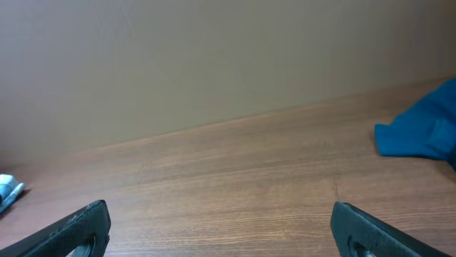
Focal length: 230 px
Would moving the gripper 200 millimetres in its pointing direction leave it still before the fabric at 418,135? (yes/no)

Yes

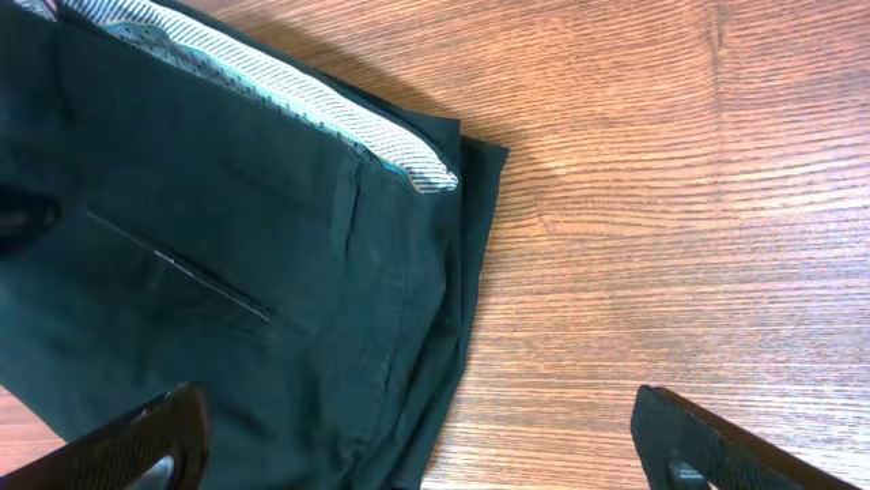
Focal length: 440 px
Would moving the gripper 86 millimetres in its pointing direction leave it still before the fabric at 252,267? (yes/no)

Yes

